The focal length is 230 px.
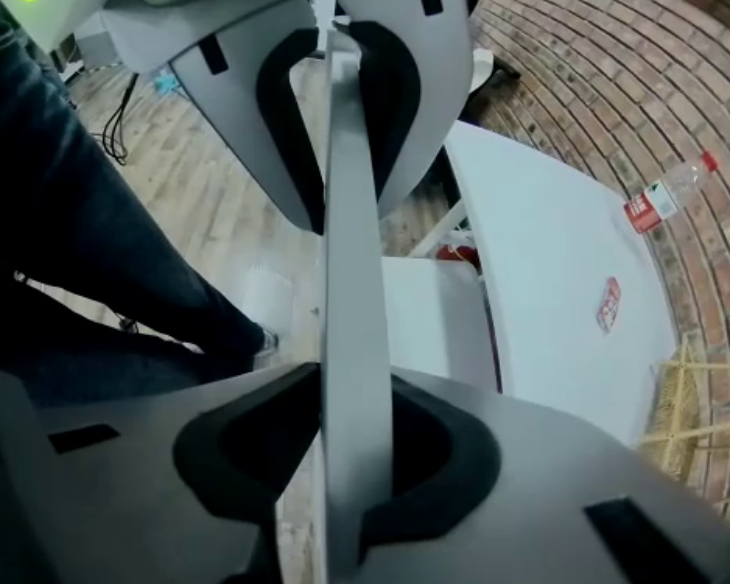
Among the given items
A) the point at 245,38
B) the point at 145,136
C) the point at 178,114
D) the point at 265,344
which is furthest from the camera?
the point at 178,114

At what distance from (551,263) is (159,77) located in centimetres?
234.7

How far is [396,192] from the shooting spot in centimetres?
10.2

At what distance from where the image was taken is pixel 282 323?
0.84 metres

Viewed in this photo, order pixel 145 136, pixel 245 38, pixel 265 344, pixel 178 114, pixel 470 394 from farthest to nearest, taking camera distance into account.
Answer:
pixel 178 114 → pixel 145 136 → pixel 265 344 → pixel 470 394 → pixel 245 38

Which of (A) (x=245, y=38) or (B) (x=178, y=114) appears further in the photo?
(B) (x=178, y=114)

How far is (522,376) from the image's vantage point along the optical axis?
0.18 m

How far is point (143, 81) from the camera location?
3.090 feet

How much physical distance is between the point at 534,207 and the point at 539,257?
0.250 feet

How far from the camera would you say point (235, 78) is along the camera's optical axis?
1.97 inches

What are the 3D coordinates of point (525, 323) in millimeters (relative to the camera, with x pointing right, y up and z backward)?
(142, -31, -195)

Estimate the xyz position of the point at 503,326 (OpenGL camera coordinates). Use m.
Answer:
(0.116, -0.031, -0.189)

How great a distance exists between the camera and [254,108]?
6.1 cm

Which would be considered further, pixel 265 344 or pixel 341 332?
pixel 265 344

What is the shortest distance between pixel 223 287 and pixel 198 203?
16.85 inches

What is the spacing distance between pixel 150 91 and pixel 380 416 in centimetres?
232.3

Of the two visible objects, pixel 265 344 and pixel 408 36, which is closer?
pixel 408 36

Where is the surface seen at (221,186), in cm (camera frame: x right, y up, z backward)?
(-66.0, 47.4, -90.4)

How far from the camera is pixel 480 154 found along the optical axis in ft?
0.85

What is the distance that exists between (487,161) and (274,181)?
0.28 m

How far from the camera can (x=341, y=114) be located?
9.9 cm

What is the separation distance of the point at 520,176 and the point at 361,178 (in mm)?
293

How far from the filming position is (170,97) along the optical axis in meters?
0.97
